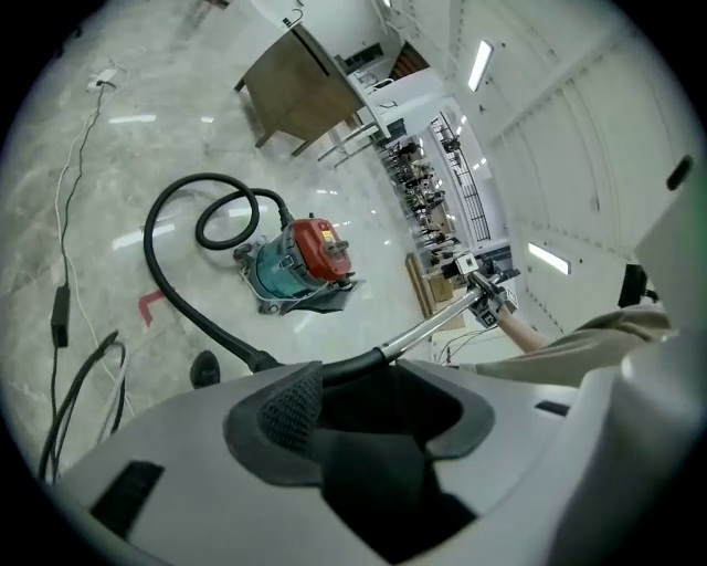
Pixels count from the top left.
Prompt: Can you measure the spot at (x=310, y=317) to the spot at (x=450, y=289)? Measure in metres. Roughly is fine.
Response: 4.83 m.

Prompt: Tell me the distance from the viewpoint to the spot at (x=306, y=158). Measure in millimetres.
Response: 1416 mm.

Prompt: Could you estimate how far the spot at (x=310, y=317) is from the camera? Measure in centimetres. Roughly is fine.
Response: 101 cm.

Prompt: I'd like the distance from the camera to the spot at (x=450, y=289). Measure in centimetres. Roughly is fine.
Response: 470 cm.

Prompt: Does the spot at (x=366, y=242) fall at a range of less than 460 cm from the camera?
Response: Yes.

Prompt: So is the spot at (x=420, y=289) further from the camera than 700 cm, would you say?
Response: No.

